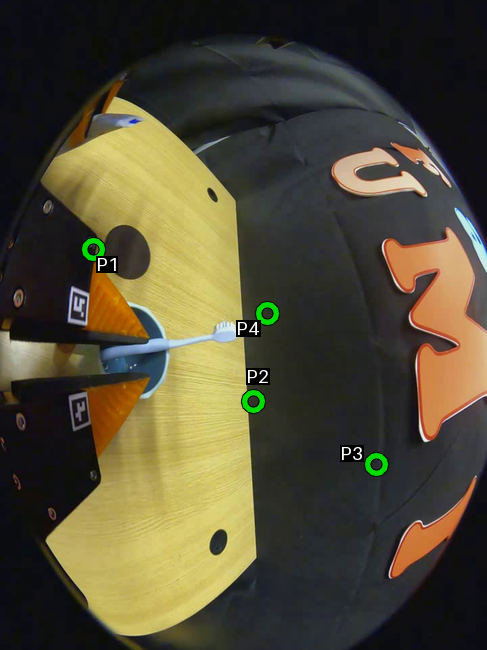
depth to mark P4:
0.48 metres.
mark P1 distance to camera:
0.07 metres.
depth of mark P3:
0.25 metres.
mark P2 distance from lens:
0.44 metres.
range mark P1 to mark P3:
0.46 metres.
